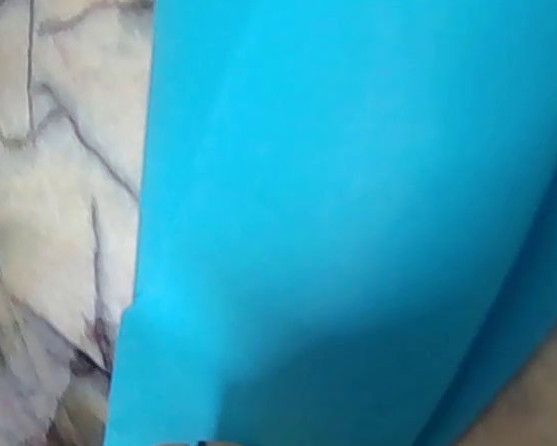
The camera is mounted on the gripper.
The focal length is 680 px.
Would you say the paper at (426, 62) sits under 0.03m away from the camera? Answer yes or no. no
Which is the far one, point (248, 442) or point (24, 297)? point (24, 297)
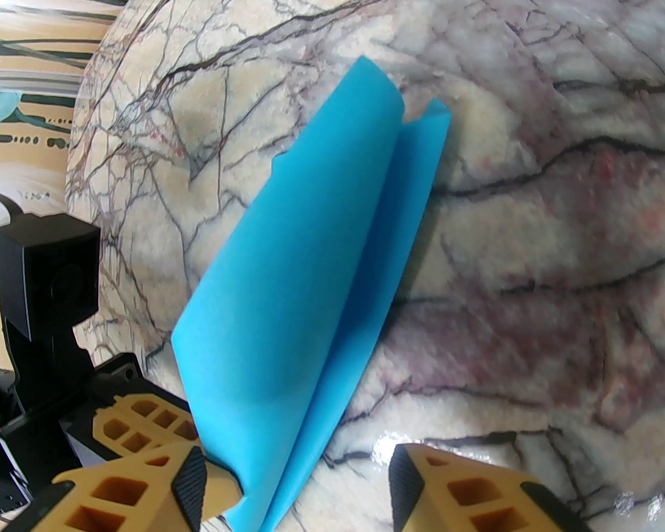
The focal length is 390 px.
Would you say point (122, 8) sits under 0.69m away from the camera? Answer yes or no. yes
Which is the far one, point (168, 322) or point (103, 248)? point (103, 248)
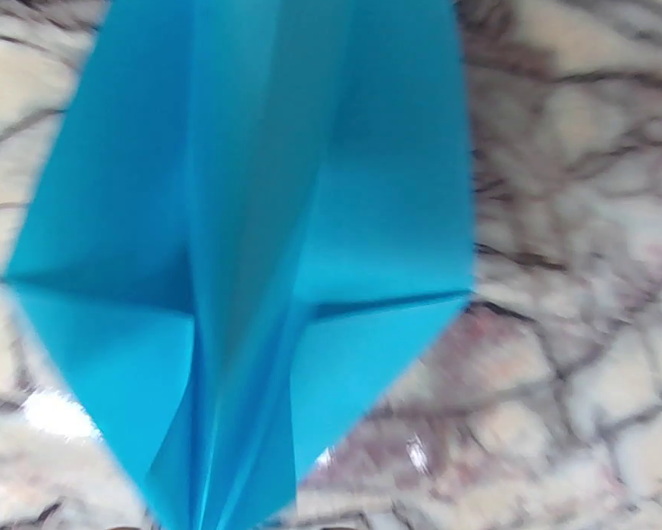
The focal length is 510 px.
Would you say point (428, 431) sits under 0.2m away from the camera? Answer yes or no. yes
Which is the far one, point (594, 5) or point (94, 438)? point (94, 438)
